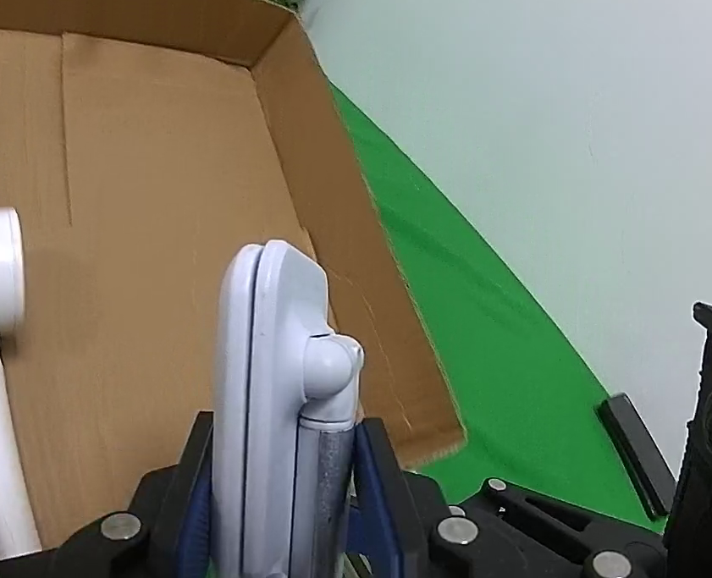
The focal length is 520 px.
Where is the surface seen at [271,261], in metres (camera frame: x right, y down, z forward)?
(-0.016, -0.005, 0.098)

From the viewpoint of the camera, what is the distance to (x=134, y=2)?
1.016 ft

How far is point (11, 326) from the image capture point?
0.181 metres

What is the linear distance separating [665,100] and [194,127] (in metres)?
0.585

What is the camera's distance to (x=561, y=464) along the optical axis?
44.8 centimetres

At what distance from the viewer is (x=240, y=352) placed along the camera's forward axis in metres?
0.093

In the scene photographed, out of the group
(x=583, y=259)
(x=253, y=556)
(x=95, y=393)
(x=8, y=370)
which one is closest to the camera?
(x=253, y=556)

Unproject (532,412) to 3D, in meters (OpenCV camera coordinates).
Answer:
(0.175, 0.119, 0.481)

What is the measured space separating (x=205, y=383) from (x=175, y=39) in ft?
0.889

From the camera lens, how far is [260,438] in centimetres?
9.2

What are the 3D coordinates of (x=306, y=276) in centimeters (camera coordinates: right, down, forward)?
(-1.0, -0.3, 10.7)

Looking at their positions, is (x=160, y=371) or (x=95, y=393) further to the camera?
(x=160, y=371)

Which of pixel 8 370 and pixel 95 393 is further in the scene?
pixel 95 393

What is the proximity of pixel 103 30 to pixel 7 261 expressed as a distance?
0.778 feet

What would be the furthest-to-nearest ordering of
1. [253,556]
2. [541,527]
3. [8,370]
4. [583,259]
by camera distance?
[583,259]
[8,370]
[541,527]
[253,556]

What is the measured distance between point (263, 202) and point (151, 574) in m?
0.314

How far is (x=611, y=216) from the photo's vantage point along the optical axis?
2.098 ft

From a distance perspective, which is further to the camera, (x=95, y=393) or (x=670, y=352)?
(x=670, y=352)

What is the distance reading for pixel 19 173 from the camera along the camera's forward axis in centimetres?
24.4

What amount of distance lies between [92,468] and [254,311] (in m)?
0.175

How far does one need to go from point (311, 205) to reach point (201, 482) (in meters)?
0.306

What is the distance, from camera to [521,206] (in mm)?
734

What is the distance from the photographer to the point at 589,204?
659mm
